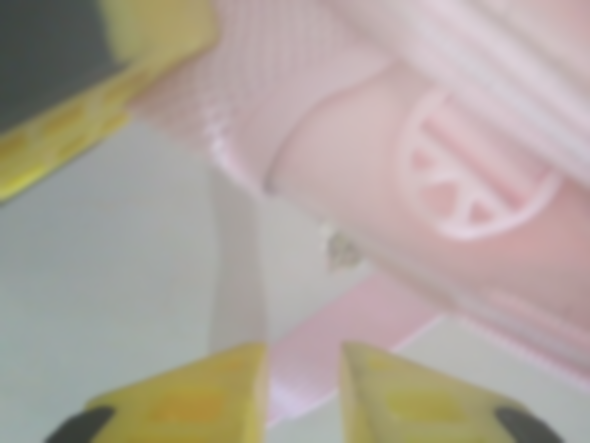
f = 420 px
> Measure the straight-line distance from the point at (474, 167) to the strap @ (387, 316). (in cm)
approx. 8.1 centimeters
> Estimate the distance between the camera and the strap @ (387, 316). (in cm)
approx. 15.6 centimeters
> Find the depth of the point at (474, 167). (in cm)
approx. 9.0 centimeters
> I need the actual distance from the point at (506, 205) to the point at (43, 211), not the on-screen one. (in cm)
approx. 19.5 centimeters
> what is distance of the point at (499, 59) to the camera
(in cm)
approx. 8.1 centimeters
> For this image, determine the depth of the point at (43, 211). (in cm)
approx. 19.7 centimeters
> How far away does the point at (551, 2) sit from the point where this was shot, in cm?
approx. 8.1 centimeters
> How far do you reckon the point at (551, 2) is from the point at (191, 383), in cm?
approx. 9.9 centimeters
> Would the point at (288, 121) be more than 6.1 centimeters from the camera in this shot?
yes
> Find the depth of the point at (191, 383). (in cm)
approx. 7.2 centimeters
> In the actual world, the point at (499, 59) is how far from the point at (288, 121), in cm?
approx. 4.4 centimeters
